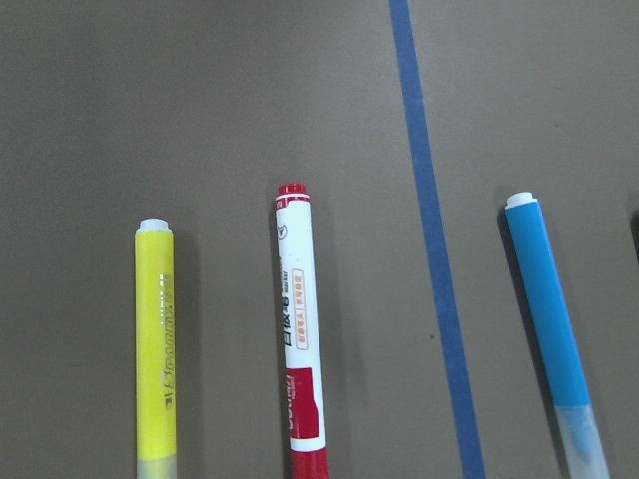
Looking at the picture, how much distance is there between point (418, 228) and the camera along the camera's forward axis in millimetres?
220

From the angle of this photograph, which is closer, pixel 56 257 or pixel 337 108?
pixel 56 257

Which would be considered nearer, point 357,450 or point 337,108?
point 357,450

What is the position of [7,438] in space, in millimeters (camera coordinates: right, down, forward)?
(-130, 82, 191)

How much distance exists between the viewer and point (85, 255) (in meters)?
0.21

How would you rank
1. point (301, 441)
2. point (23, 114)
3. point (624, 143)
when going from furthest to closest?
point (624, 143) → point (23, 114) → point (301, 441)

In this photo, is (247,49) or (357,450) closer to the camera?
(357,450)

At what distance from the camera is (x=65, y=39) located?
0.22m

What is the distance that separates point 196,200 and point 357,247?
7.8 cm

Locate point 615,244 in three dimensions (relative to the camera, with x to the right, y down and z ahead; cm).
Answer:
(14.5, 0.2, 22.7)

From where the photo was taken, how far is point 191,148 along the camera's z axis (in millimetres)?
217

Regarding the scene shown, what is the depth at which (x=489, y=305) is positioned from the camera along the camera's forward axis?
0.22 metres

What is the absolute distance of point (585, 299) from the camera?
0.725ft

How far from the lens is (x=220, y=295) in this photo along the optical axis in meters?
0.21

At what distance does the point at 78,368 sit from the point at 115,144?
0.332 feet

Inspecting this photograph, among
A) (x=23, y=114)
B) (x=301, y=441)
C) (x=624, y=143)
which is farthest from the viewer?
(x=624, y=143)

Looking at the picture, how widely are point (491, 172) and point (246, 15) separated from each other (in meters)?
0.14

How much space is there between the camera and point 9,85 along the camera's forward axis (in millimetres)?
215

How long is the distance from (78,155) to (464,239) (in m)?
0.18

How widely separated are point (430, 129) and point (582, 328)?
0.392 ft

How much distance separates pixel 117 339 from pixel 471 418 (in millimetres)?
161

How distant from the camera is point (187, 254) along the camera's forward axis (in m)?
0.21

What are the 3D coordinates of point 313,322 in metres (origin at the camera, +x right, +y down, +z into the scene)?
(-0.003, 0.035, 0.198)
